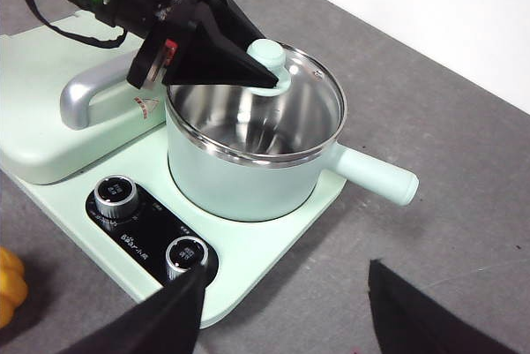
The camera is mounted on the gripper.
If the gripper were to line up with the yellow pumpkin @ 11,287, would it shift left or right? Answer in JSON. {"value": "left"}
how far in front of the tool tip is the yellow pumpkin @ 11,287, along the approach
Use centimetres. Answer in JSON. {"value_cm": 15.3}
